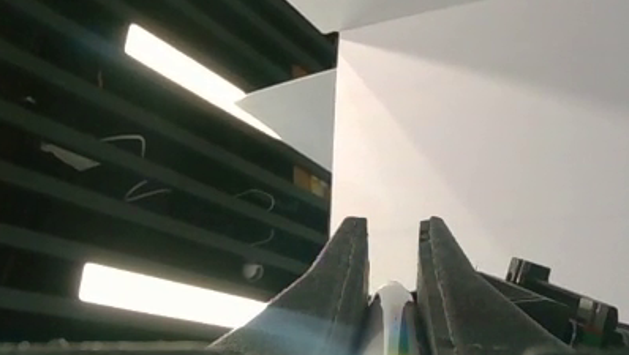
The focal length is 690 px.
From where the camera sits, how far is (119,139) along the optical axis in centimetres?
218.1

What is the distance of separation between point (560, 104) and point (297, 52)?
2.258 metres

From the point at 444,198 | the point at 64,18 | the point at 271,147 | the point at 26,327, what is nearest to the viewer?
the point at 444,198

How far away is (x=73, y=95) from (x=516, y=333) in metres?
2.078

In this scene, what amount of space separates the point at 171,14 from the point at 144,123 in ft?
1.374

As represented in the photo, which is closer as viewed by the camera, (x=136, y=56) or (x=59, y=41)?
(x=59, y=41)

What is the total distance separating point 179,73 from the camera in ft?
7.800

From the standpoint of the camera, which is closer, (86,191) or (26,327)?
(26,327)

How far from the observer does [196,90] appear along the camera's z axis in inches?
96.60

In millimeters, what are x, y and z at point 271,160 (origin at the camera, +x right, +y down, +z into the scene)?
(-166, -72, 2795)

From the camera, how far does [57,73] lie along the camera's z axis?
195.6cm

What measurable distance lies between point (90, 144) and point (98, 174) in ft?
0.328

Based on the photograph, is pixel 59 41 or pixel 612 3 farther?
pixel 59 41

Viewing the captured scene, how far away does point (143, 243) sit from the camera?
87.55 inches

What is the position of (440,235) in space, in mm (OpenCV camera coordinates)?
(24, 11, 131)

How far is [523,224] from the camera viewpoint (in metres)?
0.748

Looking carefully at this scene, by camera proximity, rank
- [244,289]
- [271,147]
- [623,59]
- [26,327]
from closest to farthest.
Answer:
[623,59]
[26,327]
[244,289]
[271,147]

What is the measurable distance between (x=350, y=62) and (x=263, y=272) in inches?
72.27

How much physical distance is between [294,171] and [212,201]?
528 mm

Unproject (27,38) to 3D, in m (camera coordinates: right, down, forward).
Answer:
(-0.781, -0.386, 1.978)

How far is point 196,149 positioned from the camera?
95.28 inches

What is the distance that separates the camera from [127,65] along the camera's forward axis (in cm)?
220.3

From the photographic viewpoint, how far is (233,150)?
8.609 ft
